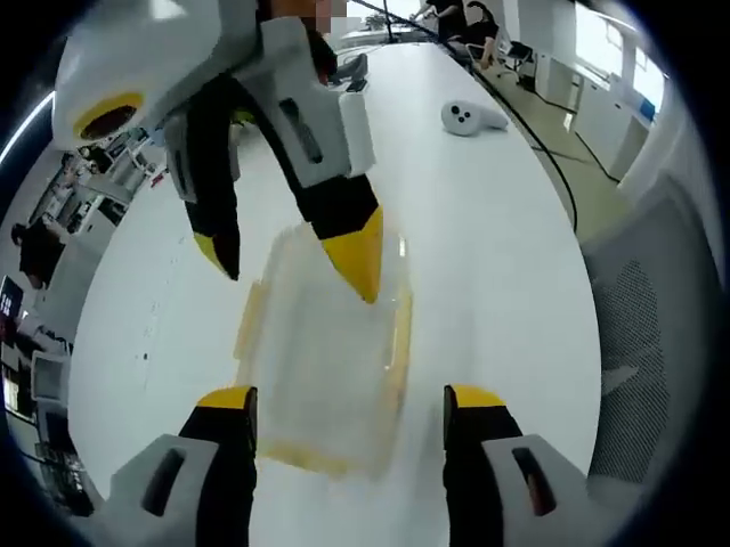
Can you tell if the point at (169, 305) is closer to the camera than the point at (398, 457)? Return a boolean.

false

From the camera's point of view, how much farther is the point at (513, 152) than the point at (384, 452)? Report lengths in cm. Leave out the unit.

14.0

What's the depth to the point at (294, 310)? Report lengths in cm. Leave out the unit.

23.9

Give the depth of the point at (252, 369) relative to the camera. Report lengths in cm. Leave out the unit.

21.6

